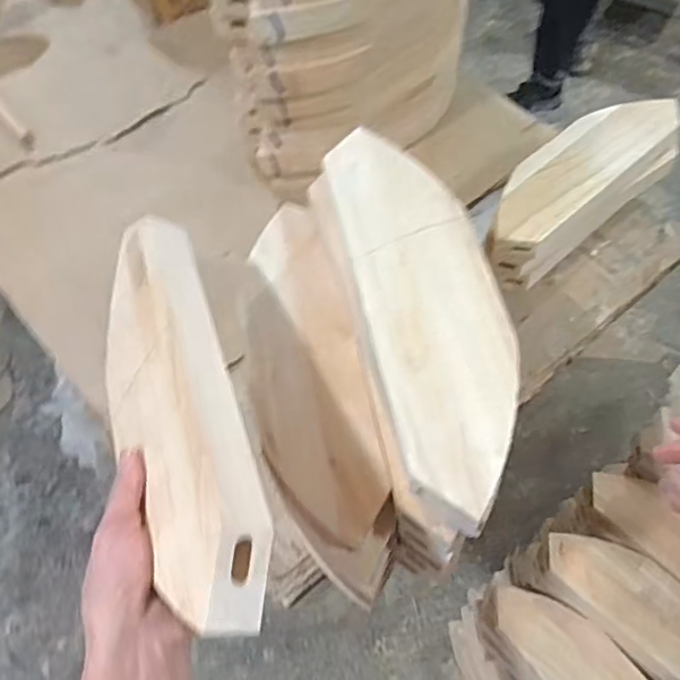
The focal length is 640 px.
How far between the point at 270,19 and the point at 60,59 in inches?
20.07

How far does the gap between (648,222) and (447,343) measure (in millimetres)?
542

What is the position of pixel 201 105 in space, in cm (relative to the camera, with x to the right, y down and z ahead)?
(-19.6, -33.3, 98.8)

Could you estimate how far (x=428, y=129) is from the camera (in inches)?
35.72

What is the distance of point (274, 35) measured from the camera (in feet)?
2.316

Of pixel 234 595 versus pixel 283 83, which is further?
pixel 283 83

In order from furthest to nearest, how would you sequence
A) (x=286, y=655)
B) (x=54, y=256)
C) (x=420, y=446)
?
(x=286, y=655), (x=54, y=256), (x=420, y=446)

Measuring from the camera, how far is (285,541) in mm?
618

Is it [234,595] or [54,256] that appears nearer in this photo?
[234,595]

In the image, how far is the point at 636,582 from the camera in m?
0.698

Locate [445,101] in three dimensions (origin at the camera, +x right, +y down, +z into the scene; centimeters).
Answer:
(14.9, -32.6, 92.2)

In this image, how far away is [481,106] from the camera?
0.936 meters

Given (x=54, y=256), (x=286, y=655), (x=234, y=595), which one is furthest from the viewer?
(x=286, y=655)

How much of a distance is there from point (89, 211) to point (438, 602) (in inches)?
35.99

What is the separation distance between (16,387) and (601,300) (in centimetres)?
134.9

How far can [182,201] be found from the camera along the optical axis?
0.909m

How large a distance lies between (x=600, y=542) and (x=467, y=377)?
452 millimetres

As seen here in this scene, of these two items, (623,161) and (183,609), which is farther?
(623,161)

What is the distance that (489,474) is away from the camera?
368 millimetres

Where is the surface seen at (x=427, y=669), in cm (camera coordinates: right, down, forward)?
(16.6, 62.6, 113.6)

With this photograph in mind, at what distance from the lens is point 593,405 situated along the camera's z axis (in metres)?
1.393

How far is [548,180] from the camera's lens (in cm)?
73.8

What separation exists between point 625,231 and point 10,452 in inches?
52.33
